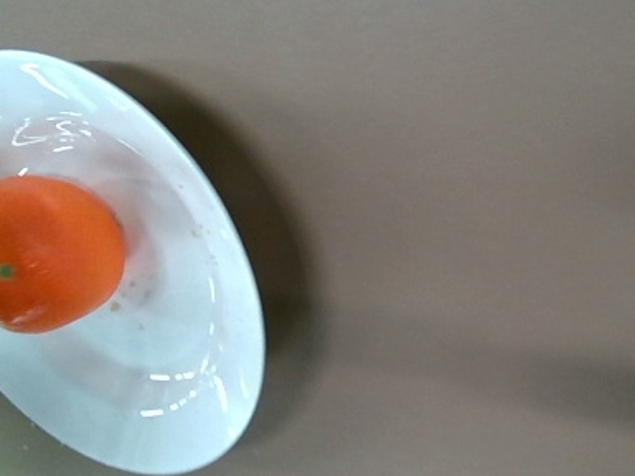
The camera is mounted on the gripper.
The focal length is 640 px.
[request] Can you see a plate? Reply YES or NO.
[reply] YES
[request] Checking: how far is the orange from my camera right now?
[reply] 29.5 cm
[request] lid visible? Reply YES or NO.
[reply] NO
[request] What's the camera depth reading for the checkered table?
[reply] I don't see a checkered table.
